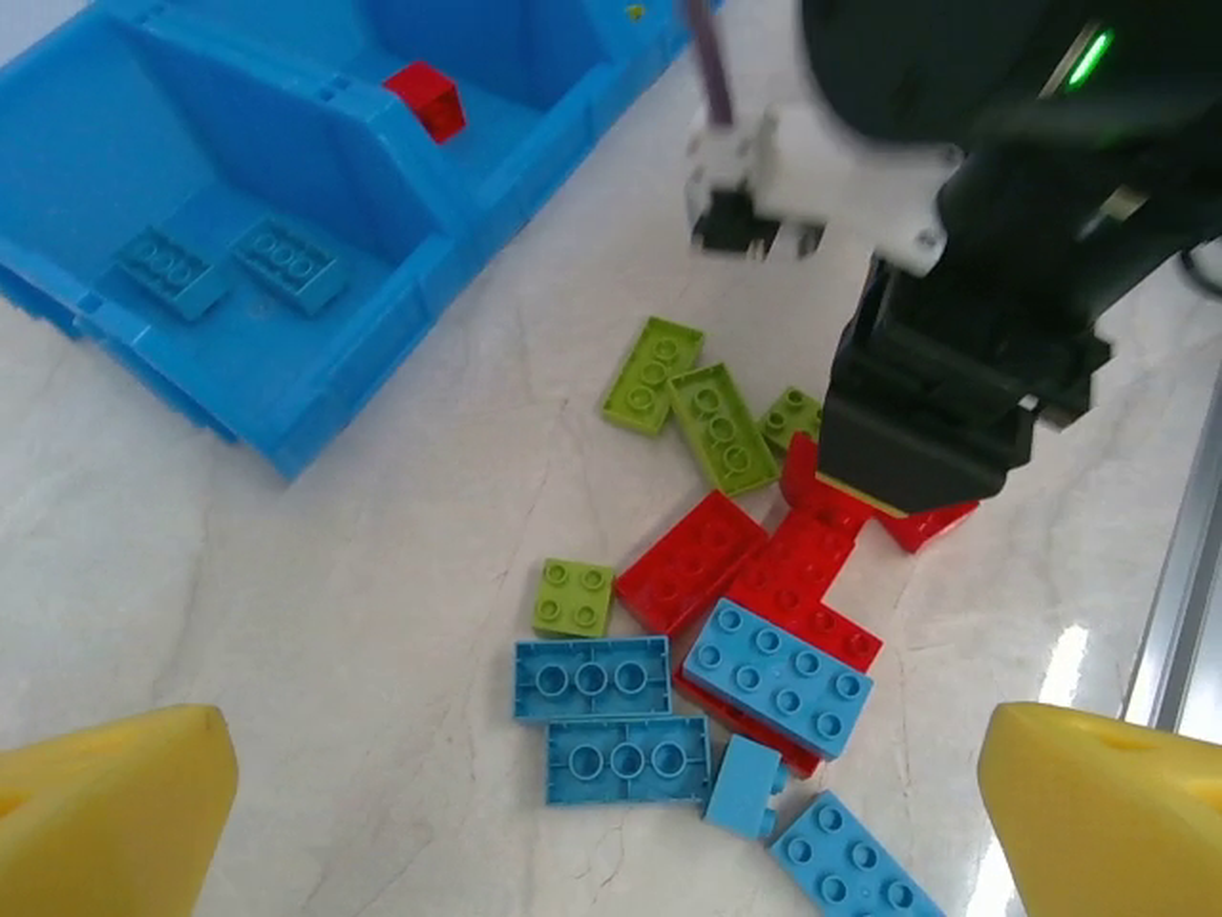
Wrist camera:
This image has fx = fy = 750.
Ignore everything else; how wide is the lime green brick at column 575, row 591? 3.2 cm.
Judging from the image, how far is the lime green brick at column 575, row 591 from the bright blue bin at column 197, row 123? 35.9 cm.
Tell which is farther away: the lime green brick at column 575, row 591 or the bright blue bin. The bright blue bin.
